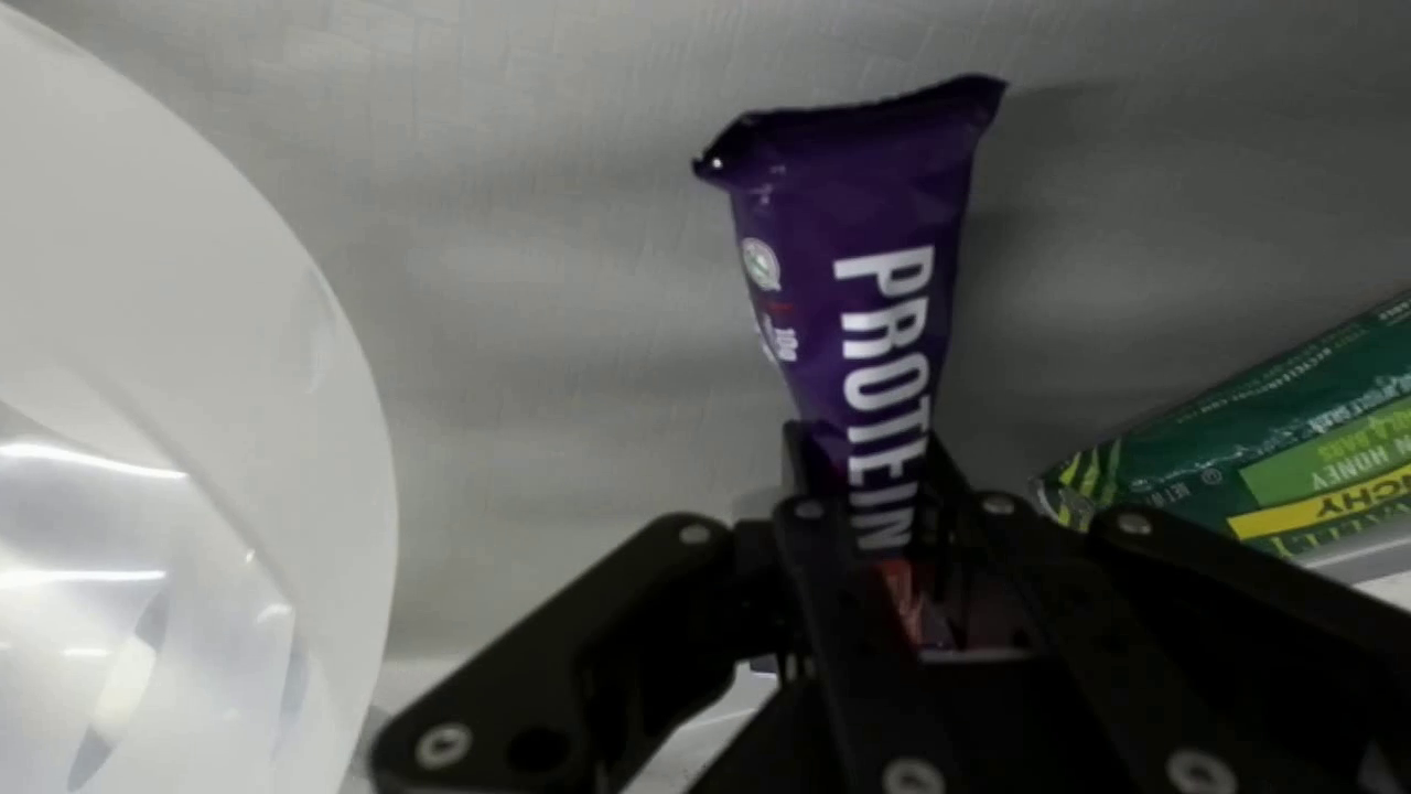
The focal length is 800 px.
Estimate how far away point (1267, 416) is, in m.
0.16
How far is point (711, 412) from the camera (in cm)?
19.6
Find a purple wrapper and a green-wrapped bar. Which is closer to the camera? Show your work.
Purple wrapper: at (844, 178), depth ≈ 11.0 cm
Green-wrapped bar: at (1271, 461), depth ≈ 16.2 cm
Compare the depths: 11.0 < 16.2
Answer: purple wrapper
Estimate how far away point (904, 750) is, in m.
0.07
